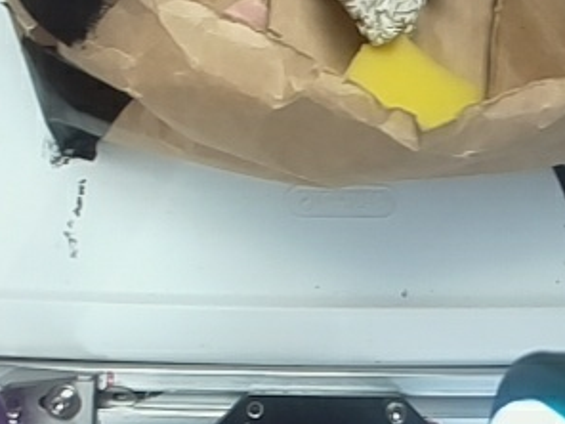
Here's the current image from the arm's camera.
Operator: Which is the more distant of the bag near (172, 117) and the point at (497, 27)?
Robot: the point at (497, 27)
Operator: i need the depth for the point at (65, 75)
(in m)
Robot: 0.211 m
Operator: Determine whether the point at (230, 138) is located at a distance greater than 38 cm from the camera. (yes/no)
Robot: no
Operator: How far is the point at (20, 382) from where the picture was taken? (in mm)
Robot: 280 mm
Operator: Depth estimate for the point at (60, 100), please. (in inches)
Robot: 9.0 in
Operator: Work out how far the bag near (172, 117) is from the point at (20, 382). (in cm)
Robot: 16.5 cm
